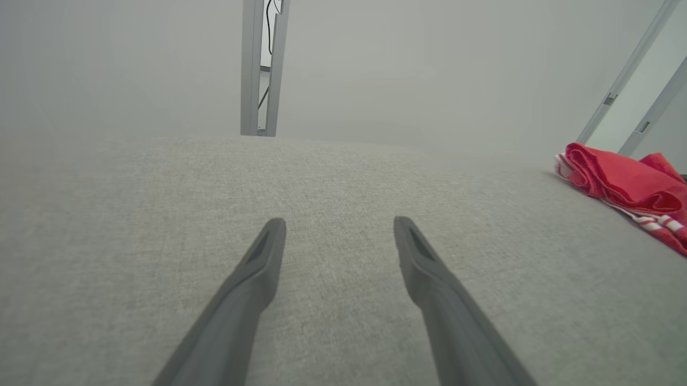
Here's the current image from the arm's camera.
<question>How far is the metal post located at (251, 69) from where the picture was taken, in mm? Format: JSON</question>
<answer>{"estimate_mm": 479}</answer>
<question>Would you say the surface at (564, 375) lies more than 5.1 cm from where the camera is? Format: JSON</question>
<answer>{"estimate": true}</answer>
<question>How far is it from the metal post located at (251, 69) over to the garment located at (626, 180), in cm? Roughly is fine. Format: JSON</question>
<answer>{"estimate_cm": 54}</answer>
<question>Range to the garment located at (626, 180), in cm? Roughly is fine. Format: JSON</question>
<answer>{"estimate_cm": 28}</answer>
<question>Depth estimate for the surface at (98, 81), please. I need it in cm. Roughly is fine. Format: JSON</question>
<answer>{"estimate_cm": 41}</answer>
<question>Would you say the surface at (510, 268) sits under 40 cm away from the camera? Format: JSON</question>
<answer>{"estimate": true}</answer>
